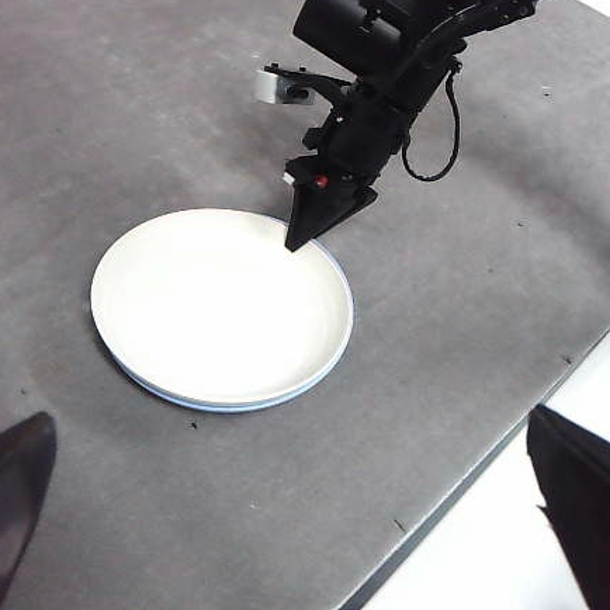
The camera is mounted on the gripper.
- the white plate depth value (millimeters): 527
- the white plate - width (millimeters): 209
